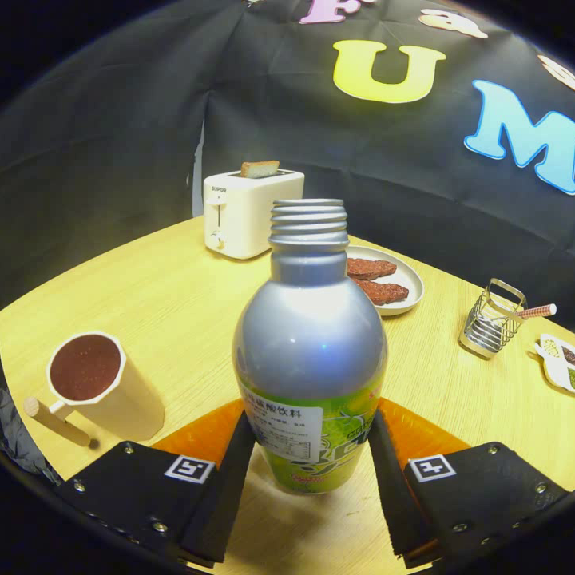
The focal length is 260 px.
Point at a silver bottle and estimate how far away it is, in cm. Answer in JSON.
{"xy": [311, 344], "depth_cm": 8.1}
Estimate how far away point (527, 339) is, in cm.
36.6
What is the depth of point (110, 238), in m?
0.77
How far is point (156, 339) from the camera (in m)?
0.30
